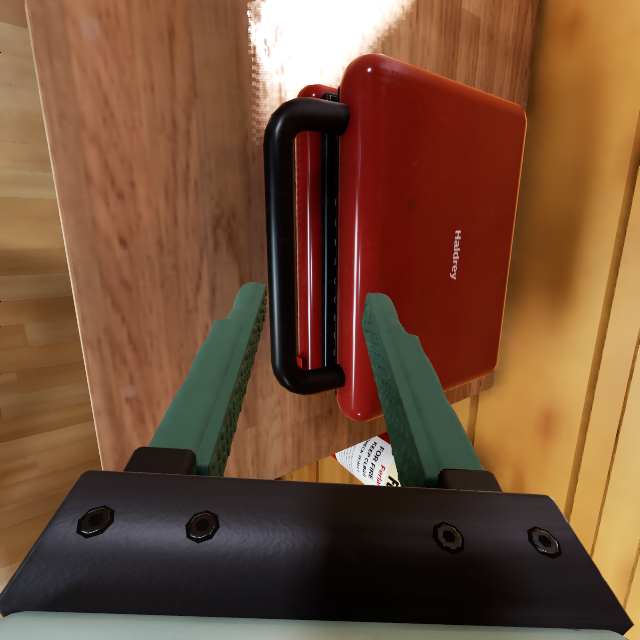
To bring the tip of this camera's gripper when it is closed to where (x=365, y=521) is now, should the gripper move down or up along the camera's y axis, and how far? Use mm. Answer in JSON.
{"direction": "down", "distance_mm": 39}

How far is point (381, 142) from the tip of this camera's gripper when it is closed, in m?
0.16

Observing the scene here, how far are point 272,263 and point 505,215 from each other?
0.854 ft

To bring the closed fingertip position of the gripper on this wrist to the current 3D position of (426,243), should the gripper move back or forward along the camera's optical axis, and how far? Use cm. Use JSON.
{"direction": "forward", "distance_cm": 14.4}

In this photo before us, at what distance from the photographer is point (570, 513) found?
59.6 cm

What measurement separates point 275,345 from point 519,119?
32.6cm

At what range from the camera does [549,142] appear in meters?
0.54

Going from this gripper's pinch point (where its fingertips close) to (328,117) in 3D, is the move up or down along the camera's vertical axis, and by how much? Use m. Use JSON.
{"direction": "up", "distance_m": 0.139}

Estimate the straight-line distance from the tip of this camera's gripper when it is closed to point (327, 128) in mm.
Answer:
165

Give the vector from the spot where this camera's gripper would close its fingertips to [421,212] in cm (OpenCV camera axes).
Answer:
(8.7, -8.3, 13.3)

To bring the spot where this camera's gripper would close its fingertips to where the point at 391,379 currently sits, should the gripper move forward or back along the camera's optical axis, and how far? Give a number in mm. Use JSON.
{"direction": "back", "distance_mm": 57}

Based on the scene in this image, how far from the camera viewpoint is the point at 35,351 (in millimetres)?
1007

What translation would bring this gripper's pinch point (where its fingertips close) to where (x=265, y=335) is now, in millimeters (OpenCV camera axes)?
(-55, 24, 209)

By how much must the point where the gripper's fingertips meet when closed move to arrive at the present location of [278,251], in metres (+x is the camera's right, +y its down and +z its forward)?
(-0.028, -0.043, 0.094)

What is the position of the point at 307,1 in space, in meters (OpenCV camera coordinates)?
(-0.012, -0.296, 0.333)

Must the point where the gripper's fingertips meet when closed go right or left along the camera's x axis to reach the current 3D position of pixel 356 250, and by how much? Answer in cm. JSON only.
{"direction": "right", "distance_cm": 3.1}

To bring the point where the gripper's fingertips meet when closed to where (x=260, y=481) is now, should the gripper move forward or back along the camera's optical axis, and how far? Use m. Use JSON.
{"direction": "back", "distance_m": 0.108}

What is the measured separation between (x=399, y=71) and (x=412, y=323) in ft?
0.64

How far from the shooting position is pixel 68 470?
1.11m

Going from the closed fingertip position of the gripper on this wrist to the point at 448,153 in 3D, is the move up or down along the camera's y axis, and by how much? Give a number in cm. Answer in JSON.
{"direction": "up", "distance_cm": 13.5}
